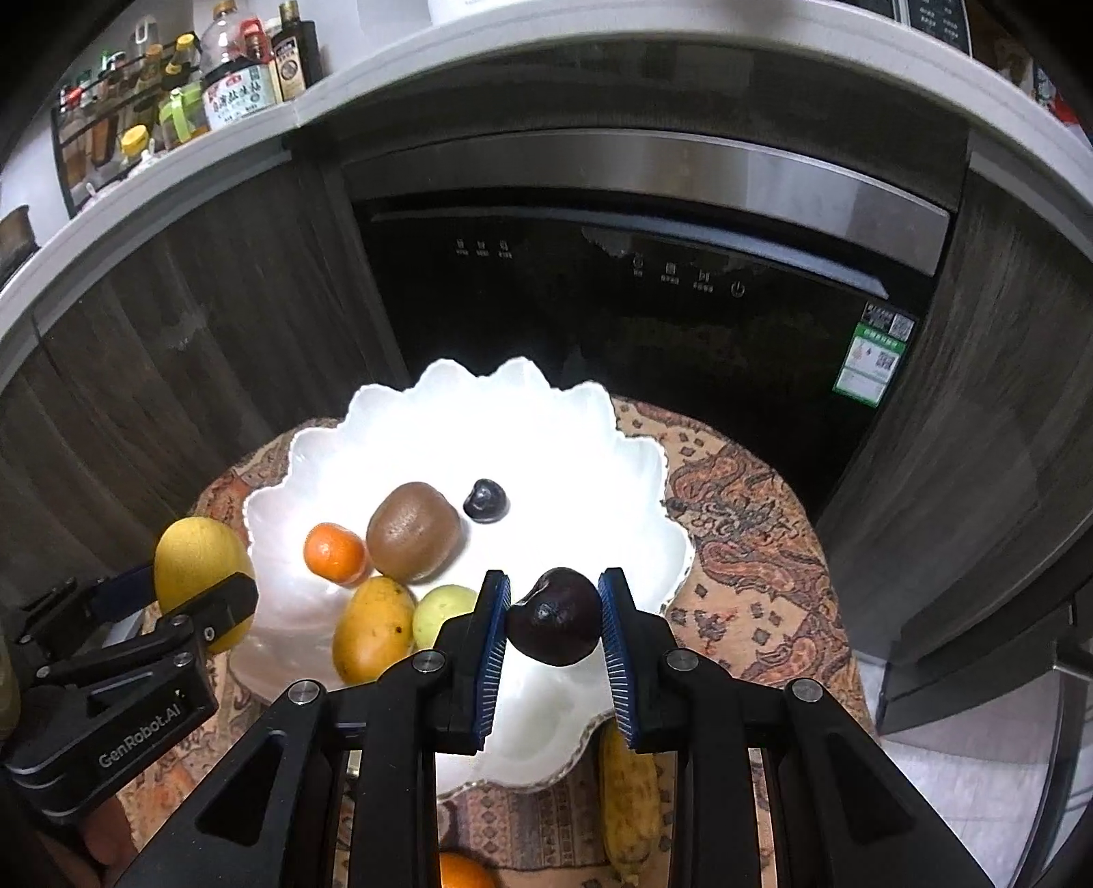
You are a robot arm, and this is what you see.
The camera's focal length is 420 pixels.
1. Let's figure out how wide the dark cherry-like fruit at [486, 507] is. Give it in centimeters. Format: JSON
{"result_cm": 2.9}
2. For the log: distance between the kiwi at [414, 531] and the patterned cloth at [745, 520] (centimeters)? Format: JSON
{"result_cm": 22.1}
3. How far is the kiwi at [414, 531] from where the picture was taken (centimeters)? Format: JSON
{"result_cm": 23.9}
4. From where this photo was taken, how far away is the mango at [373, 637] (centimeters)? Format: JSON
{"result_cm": 20.8}
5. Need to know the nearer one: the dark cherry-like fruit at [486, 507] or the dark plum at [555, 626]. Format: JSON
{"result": "dark plum"}
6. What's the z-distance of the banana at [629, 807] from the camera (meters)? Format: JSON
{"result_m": 0.154}
